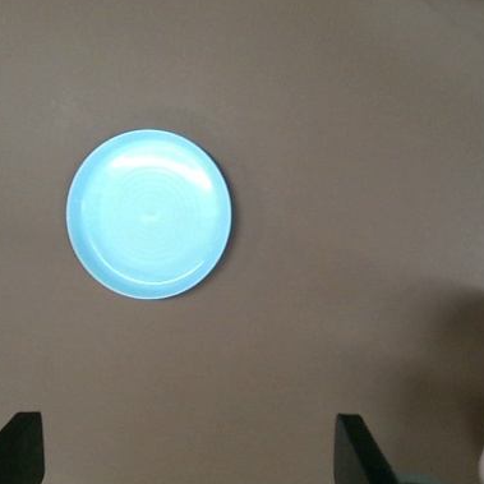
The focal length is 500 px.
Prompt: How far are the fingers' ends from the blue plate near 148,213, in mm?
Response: 407 millimeters, roughly.

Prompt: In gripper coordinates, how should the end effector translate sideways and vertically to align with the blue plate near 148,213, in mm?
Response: Go 69 millimeters left and 73 millimeters up.

